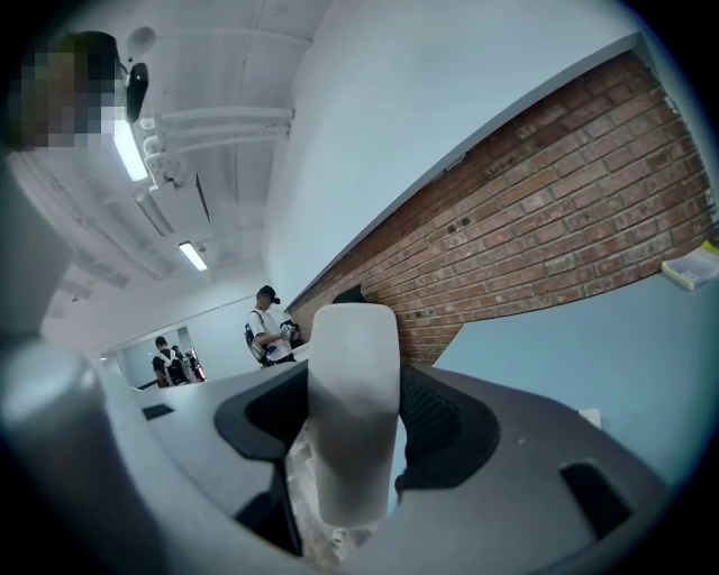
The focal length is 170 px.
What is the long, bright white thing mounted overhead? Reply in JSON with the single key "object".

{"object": "ceiling light"}

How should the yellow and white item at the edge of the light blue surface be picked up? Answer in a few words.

Gently, gripping it by its sides.

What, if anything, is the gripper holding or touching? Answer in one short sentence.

The gripper has a smooth white object with rounded corners between its black fingers.

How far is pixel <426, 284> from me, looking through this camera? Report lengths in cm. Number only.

88.8

